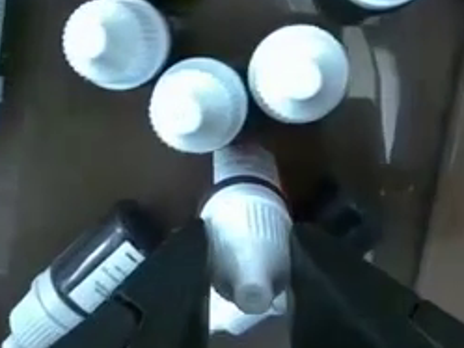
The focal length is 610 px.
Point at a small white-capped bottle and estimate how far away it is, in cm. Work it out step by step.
Pixel: (114, 30)
Edge pixels: (81, 6), (152, 77)
Span in pixels = sqrt((152 - 81)**2 + (77 - 6)**2) = 100 px
Real span ~ 1.7 cm
Distance = focal length * real span / span in pixels = 610 * 1.7 / 100 = 10.4 cm
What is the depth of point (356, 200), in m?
0.14
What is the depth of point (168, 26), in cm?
10.8
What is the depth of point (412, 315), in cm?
7.0
